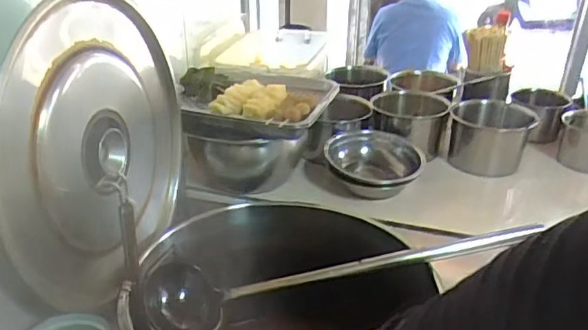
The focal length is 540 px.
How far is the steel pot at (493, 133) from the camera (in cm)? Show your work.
Edge pixels: (451, 120), (540, 120)
True span ≈ 21.6 cm
Apparent span = 540 - 451 = 89 px
Depth = focal length · true span / apparent span = 540 · 21.6 / 89 = 131.1 cm
